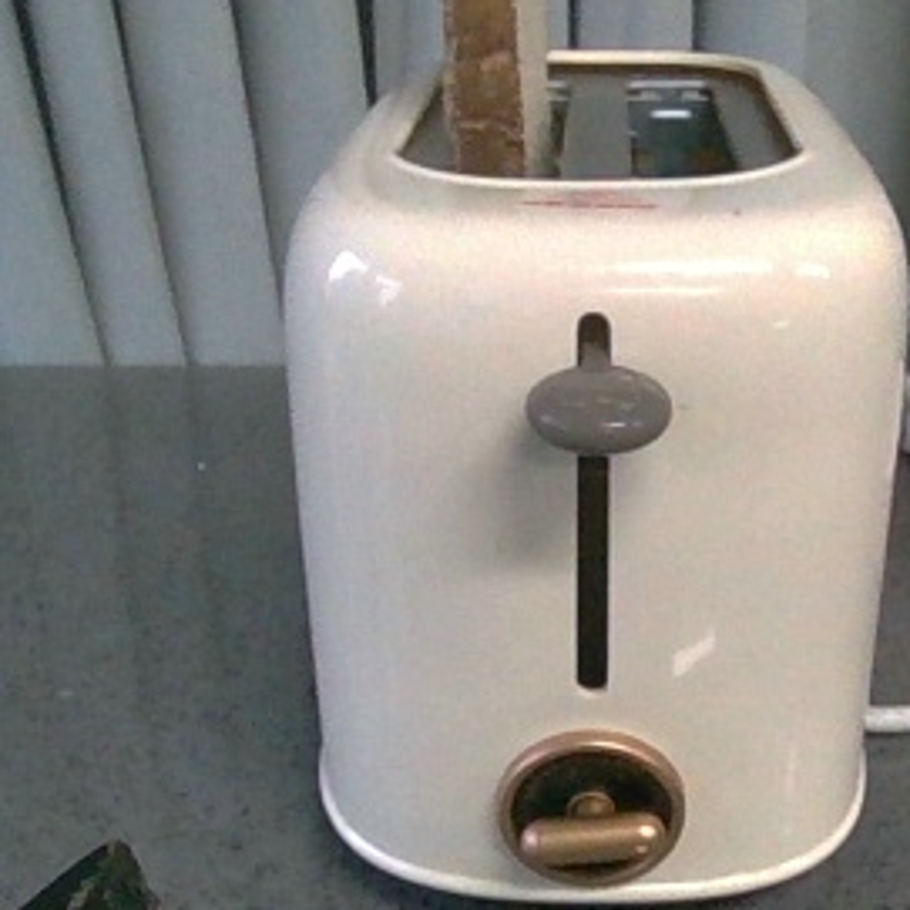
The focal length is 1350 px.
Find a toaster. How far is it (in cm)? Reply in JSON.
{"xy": [599, 394], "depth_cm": 21.6}
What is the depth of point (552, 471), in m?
0.240
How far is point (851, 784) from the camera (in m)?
0.302
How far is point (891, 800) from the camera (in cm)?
34.4
